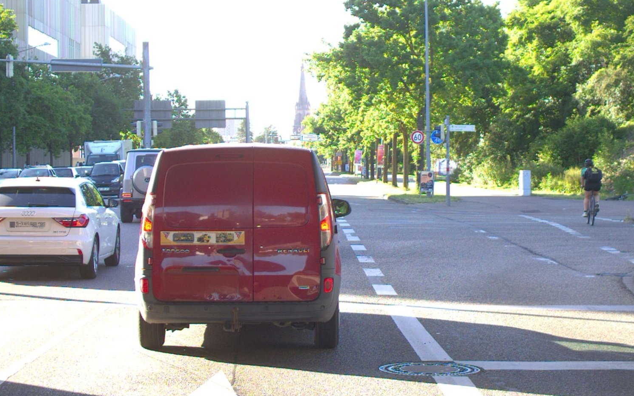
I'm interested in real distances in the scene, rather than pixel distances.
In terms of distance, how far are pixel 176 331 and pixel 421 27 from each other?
55.5 metres

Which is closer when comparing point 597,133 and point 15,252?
point 15,252

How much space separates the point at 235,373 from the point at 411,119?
68.1 metres

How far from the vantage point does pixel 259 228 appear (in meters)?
11.8

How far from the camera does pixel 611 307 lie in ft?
55.4

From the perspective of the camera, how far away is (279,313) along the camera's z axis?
38.6ft

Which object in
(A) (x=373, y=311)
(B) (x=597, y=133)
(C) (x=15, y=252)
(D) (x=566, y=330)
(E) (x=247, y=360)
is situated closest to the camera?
(E) (x=247, y=360)

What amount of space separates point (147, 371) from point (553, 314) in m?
6.06

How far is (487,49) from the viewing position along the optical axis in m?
65.5

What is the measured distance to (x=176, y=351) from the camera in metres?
12.5

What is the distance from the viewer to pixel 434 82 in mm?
67840

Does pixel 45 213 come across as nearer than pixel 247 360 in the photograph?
No

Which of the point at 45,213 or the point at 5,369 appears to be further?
the point at 45,213

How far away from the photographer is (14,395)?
9975 mm

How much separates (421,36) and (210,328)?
190ft

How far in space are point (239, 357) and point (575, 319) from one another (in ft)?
15.5

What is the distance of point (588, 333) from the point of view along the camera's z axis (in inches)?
552

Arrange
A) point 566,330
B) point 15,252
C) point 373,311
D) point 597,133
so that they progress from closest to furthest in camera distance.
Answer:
point 566,330
point 373,311
point 15,252
point 597,133

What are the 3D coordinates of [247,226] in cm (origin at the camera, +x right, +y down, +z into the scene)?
(-56, 23, 1184)

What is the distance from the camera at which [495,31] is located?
6596 centimetres

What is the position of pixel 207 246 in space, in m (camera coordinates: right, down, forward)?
(-0.89, 0.39, 11.87)

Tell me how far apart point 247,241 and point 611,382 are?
3.10 m

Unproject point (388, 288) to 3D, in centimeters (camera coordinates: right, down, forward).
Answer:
(94, 118, 1915)
